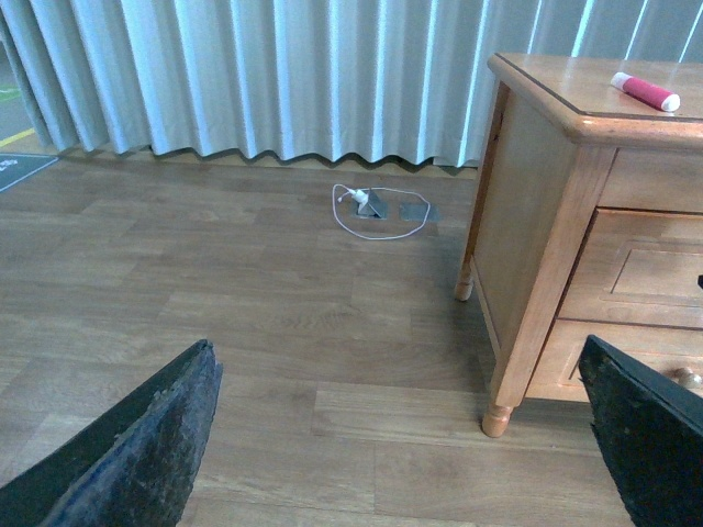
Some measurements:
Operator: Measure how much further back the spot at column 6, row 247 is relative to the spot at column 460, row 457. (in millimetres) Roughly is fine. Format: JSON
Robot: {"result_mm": 466}
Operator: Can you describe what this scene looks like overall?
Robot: The view shows a room with a wood-look floor and a pale blue pleated curtain across the back. A wooden cabinet with drawers stands on the right, with a pink and white cylindrical object lying on top. A white cable is looped on the floor near the curtain, and two dark gripper fingers reach in from the lower corners.
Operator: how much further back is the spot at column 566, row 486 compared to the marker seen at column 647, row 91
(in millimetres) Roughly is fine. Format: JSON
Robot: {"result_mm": 203}
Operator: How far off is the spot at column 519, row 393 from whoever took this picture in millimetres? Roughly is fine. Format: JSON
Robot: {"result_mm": 639}
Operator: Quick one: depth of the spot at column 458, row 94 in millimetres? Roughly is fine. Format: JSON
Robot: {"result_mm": 1522}
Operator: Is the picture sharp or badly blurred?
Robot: Mostly sharp
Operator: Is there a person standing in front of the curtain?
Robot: No, nobody is standing in front of the curtain.
